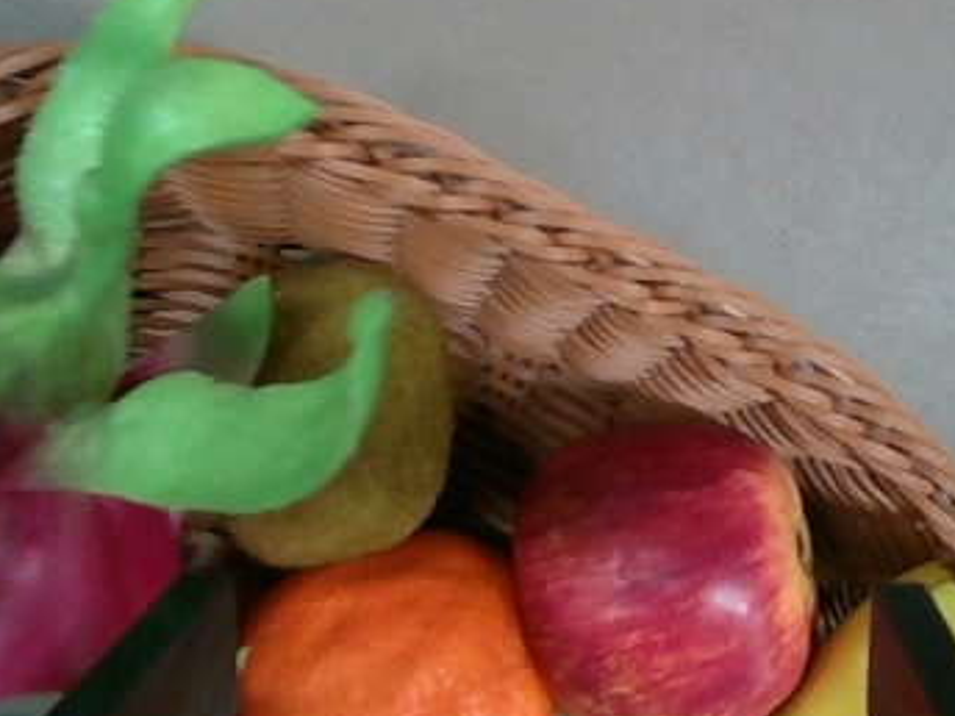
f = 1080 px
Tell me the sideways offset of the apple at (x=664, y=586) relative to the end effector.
right by 1.9cm
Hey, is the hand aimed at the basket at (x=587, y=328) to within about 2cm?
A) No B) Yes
A) No
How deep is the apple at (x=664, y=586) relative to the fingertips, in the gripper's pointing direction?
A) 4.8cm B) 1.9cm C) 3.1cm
A) 4.8cm
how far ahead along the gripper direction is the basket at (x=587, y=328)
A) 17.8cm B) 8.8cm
B) 8.8cm
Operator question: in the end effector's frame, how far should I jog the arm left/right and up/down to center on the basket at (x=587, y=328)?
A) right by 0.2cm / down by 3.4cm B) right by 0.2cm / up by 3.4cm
B) right by 0.2cm / up by 3.4cm
